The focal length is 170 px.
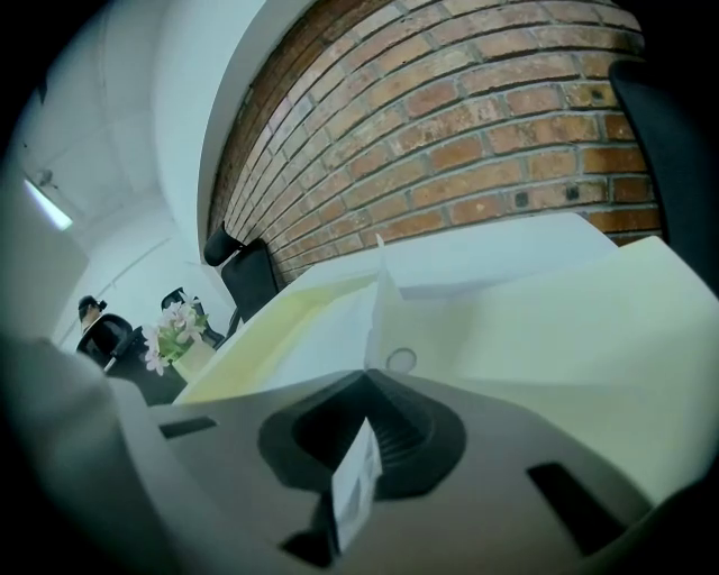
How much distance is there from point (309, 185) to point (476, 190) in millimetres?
457

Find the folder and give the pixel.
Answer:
(562, 326)

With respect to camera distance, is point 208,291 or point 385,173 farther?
point 208,291

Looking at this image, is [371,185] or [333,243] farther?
[333,243]

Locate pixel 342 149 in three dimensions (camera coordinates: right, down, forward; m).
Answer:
(-0.057, -0.338, 0.356)

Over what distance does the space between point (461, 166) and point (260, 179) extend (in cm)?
70.5

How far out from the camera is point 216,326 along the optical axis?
231.0cm

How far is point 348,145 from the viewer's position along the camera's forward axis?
34.2 centimetres

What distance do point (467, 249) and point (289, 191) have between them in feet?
1.91

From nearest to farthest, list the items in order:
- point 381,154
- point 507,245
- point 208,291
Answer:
point 507,245
point 381,154
point 208,291

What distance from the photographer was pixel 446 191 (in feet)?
1.01

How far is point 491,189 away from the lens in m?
0.26

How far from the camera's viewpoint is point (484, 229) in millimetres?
292

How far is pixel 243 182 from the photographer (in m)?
0.62

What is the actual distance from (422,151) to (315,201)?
0.35 metres

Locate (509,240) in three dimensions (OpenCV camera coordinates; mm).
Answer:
(244, -74, 230)

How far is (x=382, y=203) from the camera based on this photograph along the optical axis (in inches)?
15.76

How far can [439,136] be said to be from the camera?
0.25 m

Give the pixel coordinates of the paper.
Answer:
(383,301)
